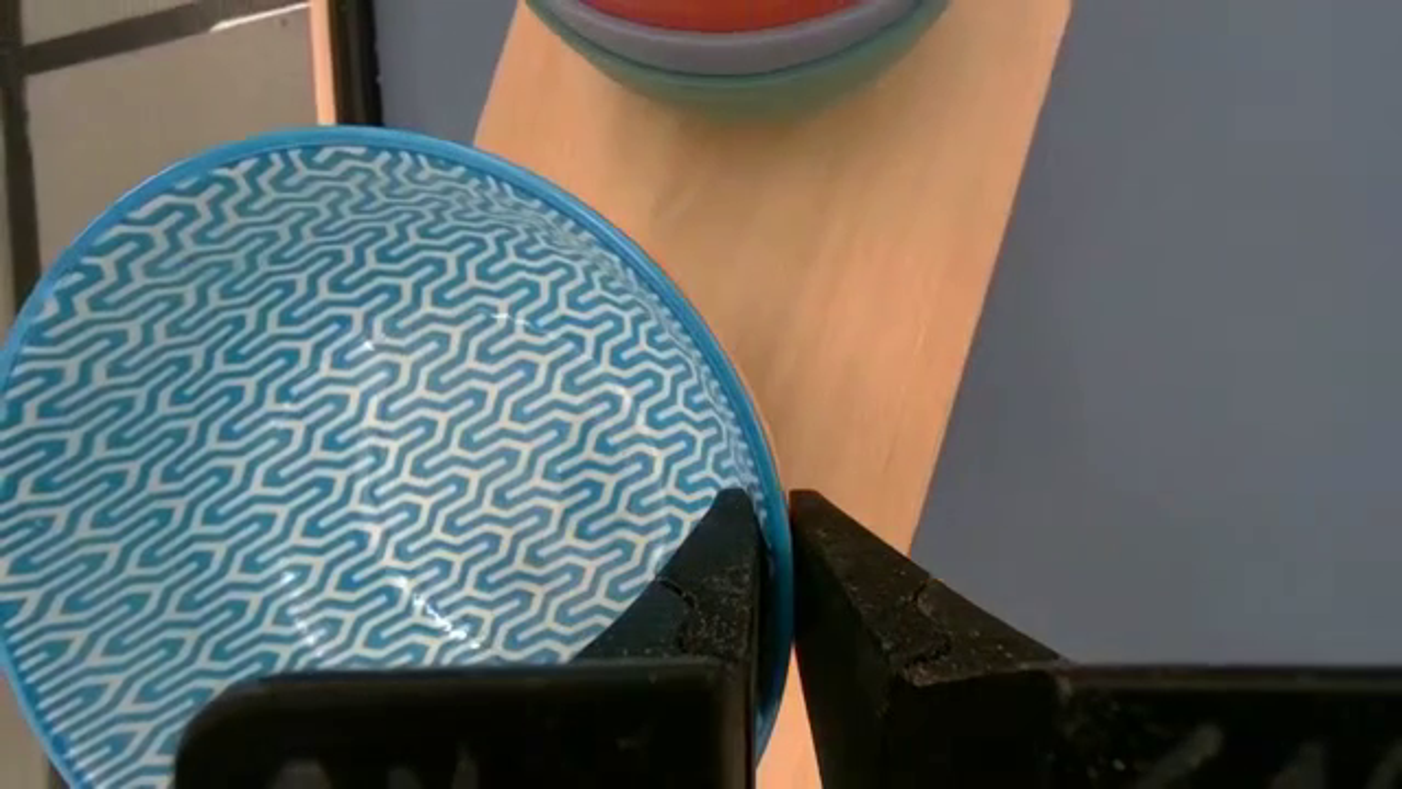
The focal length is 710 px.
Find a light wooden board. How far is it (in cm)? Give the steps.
Position in the image: (820, 220)
Opposite edges: (482, 124), (988, 275)
Apparent size = sqrt((988 - 482)^2 + (275 - 124)^2) = 528 px
Physical size ≈ 19.3 cm
Distance = focal length * physical size / apparent size = 710 * 19.3 / 528 = 26.0 cm
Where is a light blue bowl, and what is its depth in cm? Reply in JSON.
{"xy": [382, 430], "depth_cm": 14.3}
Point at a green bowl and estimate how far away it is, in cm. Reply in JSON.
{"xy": [796, 88], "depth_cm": 19.6}
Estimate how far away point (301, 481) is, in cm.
14.2
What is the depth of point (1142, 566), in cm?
37.4
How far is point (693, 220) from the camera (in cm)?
25.5
